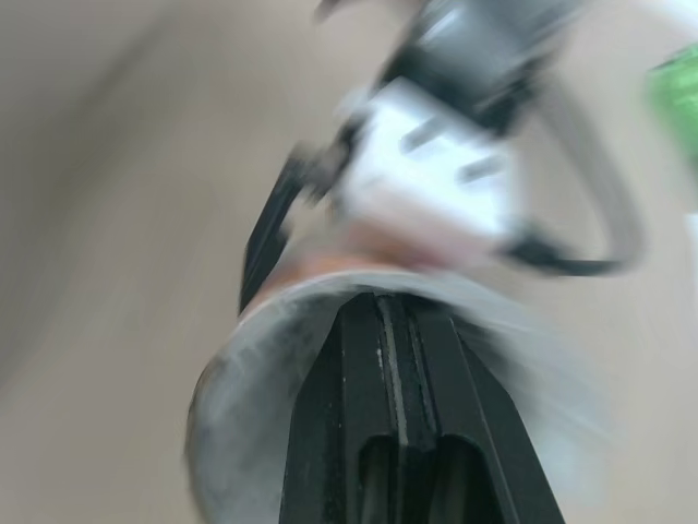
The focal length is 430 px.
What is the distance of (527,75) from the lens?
0.159 meters

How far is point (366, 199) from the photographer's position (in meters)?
0.100

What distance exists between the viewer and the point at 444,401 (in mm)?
60

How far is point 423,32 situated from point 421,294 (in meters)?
0.103

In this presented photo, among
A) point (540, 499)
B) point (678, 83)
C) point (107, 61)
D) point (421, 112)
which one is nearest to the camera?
point (540, 499)

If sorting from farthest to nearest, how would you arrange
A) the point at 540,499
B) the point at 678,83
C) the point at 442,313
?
the point at 678,83, the point at 442,313, the point at 540,499

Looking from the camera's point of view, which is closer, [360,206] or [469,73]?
[360,206]

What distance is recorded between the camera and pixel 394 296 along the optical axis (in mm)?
86

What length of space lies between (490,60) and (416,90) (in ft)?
0.092

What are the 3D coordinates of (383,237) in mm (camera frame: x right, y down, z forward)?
(8, -6, 103)

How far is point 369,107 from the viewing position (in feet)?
0.426

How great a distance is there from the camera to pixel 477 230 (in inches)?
3.99

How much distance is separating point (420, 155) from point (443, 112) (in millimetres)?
35

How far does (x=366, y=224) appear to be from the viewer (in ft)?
0.334

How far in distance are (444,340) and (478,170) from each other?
2.52 inches

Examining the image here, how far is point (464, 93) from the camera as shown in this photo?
148mm

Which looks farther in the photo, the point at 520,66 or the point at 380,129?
the point at 520,66

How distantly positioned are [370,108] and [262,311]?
76mm

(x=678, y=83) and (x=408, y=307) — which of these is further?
(x=678, y=83)

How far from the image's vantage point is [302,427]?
0.200 feet

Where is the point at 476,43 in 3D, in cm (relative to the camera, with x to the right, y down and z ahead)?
(4.2, -7.4, 14.4)

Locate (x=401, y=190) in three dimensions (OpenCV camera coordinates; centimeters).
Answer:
(1.2, -1.7, 10.1)

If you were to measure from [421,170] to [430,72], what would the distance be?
57 millimetres
